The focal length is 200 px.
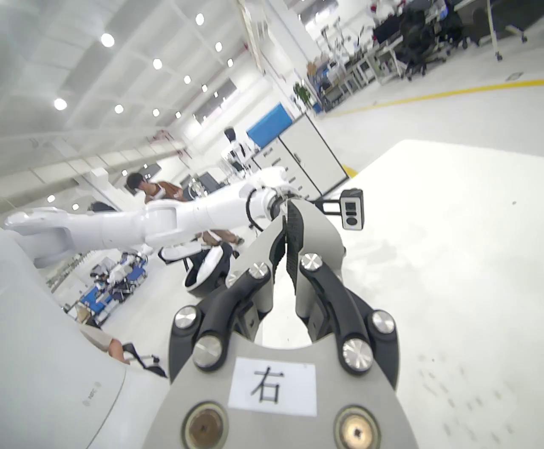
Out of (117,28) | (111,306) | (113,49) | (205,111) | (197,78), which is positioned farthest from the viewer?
(205,111)

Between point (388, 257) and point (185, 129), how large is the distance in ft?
23.31

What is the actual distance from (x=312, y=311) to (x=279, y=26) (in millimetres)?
6756

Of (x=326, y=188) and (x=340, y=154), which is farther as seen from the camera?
(x=340, y=154)

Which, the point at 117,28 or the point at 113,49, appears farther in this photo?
the point at 113,49

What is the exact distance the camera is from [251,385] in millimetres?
52

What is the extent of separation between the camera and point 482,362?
0.601 ft

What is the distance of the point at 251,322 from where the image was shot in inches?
3.23

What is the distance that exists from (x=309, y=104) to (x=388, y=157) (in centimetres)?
616.9

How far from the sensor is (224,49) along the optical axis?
17.508 feet

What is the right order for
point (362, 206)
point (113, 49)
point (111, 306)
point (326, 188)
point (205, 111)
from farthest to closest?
point (205, 111) > point (111, 306) > point (113, 49) > point (326, 188) > point (362, 206)

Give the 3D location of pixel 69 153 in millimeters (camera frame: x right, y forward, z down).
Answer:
(-4631, 4107, -1315)

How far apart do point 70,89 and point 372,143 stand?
16.254 feet

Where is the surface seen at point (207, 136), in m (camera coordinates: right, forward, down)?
(-2.136, 6.175, -2.364)

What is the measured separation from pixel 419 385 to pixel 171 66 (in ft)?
20.50

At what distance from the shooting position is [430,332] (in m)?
0.24

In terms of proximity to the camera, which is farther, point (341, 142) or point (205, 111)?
point (205, 111)

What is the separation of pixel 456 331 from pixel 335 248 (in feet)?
0.81

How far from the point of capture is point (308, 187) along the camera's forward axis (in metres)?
2.53

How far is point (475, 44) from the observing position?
2909 mm

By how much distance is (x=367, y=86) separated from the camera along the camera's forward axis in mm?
5604

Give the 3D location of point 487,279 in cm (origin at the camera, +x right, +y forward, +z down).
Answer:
(25.6, 23.4, 8.1)

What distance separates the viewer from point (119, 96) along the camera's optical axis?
4.07m
